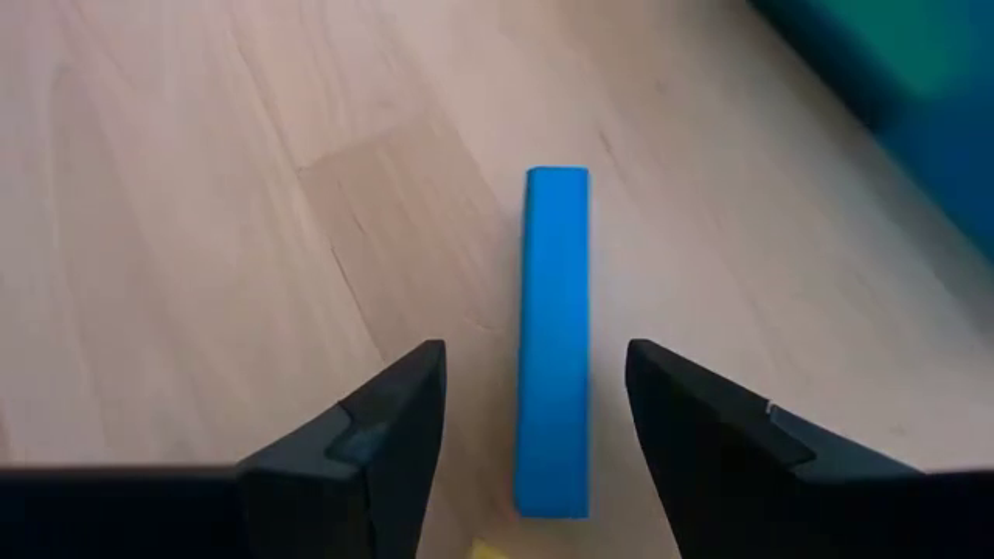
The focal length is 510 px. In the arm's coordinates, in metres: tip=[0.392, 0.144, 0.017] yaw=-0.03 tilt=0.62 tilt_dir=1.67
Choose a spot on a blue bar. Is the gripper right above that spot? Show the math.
Blue bar: pixel (555, 357)
Where the gripper would land: (545, 366)
Gap right in the picture ≈ 0.002 m
Gap up in the picture ≈ 0.002 m
Picture right, in the arm's axes = (cos(yaw), sin(yaw)) = (cos(-0.03), sin(-0.03)) = (1.000, -0.030)
Picture up, in the arm's axes = (-sin(yaw), cos(yaw)) = (0.030, 1.000)
Move = gap right × picture right + gap up × picture up = 0.002 × (1.000, -0.030) + 0.002 × (0.030, 1.000) = (0.002, 0.002) m
Target = tip + move = (0.392, 0.144) + (0.002, 0.002) = (0.394, 0.146) m
Distance to move = √(0.002² + 0.002²) = 0.003 m
Lined up (within 0.02 m)? 0.003 < 0.02, so yes
